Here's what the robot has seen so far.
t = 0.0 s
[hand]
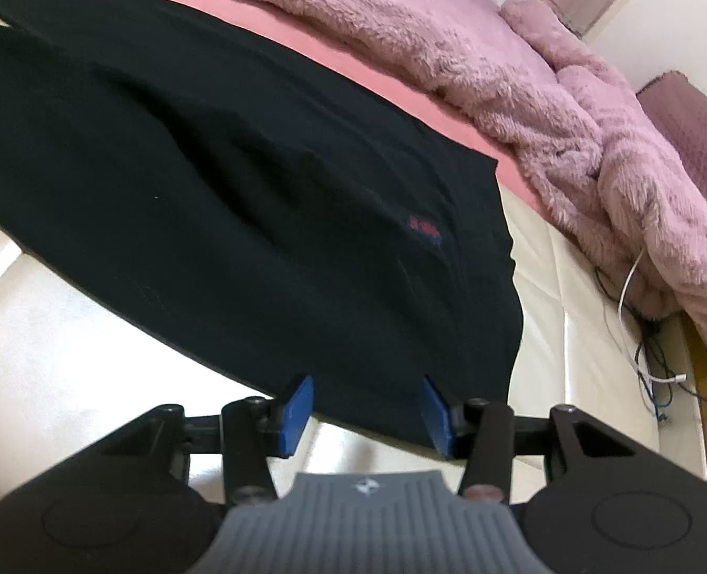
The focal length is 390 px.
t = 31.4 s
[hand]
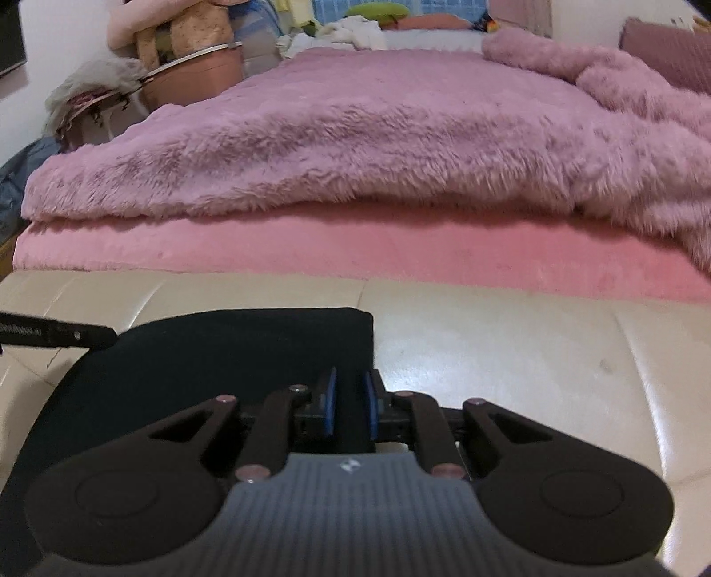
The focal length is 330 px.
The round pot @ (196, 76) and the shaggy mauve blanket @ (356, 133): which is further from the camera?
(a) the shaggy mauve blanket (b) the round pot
b
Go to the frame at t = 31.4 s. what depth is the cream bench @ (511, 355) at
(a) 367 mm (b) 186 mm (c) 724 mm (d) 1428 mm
b
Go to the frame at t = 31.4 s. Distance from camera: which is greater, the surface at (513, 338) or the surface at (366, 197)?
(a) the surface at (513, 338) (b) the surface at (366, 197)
b
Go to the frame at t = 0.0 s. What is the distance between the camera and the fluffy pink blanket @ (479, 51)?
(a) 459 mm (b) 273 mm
a
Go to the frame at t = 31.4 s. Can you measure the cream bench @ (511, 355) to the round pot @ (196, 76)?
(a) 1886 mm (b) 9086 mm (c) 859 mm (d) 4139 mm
a
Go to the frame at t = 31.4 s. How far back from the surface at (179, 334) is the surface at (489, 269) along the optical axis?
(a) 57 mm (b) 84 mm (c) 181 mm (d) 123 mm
a
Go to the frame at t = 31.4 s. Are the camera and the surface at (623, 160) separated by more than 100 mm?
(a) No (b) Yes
b
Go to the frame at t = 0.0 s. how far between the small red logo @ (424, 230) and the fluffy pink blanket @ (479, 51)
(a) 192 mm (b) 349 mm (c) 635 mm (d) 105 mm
b
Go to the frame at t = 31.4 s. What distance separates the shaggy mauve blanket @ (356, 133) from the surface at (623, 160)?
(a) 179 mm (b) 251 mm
b
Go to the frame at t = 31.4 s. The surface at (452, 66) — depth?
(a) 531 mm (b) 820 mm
b
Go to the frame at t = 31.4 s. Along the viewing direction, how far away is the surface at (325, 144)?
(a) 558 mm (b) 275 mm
b
